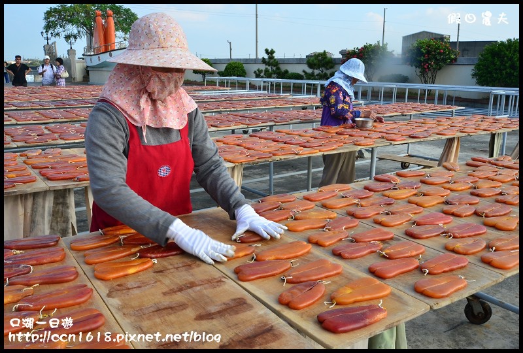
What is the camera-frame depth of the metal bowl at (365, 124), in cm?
643.8
